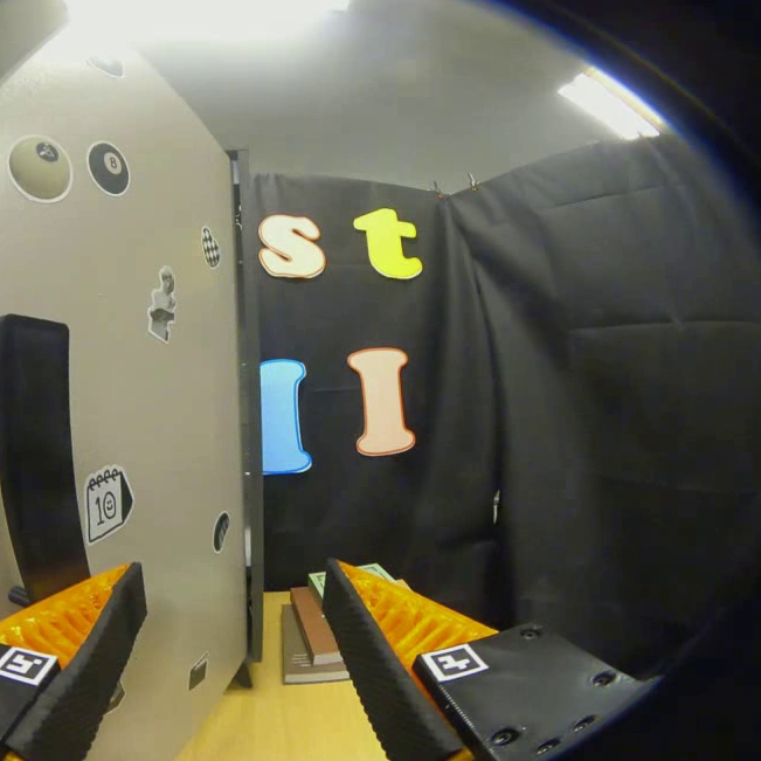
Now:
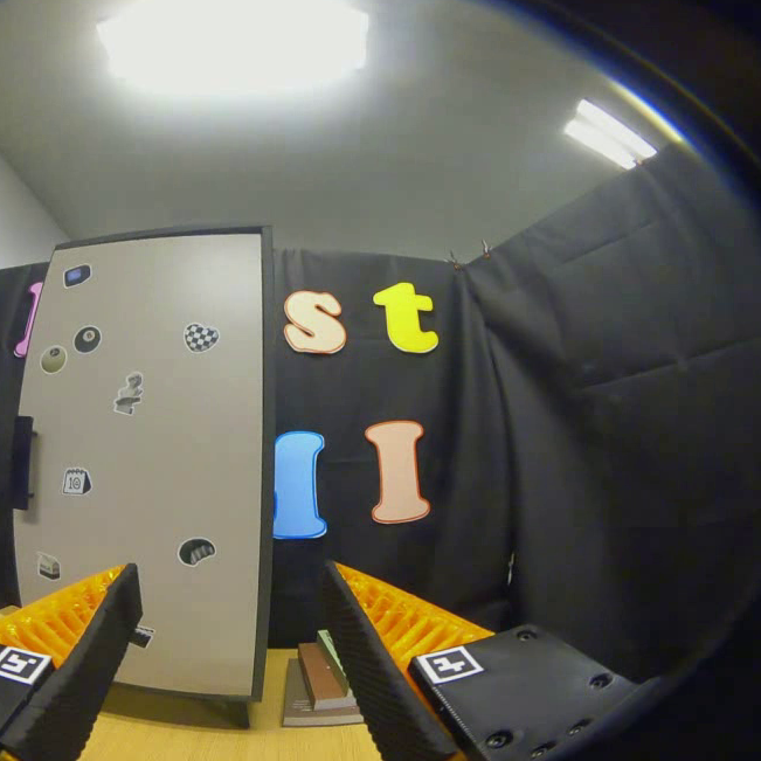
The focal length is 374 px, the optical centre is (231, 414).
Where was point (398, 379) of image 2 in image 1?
[380, 304]
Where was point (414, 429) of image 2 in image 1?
[398, 357]
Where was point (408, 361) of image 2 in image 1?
[391, 287]
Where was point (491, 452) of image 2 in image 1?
[481, 387]
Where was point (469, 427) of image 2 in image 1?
[457, 358]
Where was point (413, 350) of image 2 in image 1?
[396, 275]
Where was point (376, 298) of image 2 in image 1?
[357, 223]
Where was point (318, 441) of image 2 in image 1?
[300, 369]
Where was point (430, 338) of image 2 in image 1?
[414, 264]
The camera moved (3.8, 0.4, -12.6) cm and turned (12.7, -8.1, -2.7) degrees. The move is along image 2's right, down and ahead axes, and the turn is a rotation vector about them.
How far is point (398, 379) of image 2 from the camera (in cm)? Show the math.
In image 1: (380, 304)
Lens distortion: too large to triangulate
Estimated depth ~ 95.6 cm
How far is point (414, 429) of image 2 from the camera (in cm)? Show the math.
In image 1: (398, 357)
Lens distortion: too large to triangulate
Estimated depth ~ 91.3 cm
